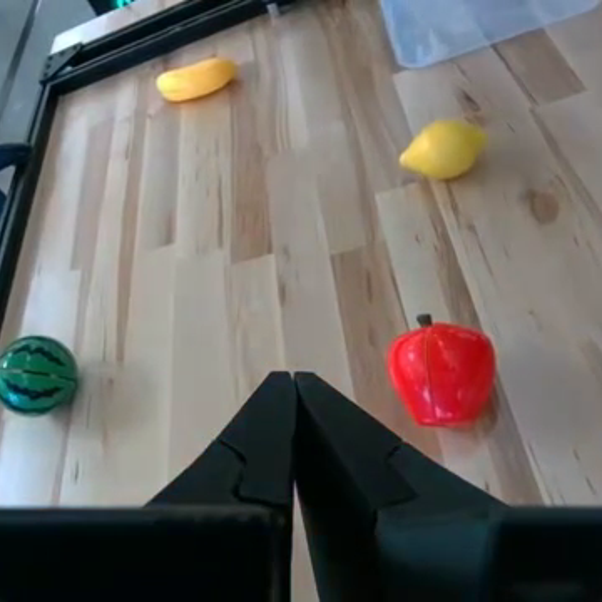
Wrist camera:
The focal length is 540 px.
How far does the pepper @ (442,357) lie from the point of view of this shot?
Maybe 29.8cm.
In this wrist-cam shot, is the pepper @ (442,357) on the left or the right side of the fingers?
Right.
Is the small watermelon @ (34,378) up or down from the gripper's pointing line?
Go down.
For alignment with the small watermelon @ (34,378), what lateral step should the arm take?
Best guess: 17.2cm to the left.
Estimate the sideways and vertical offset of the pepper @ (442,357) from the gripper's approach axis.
Move the gripper 9.4cm to the right and 7.2cm down.
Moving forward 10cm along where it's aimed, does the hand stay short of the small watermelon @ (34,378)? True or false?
true
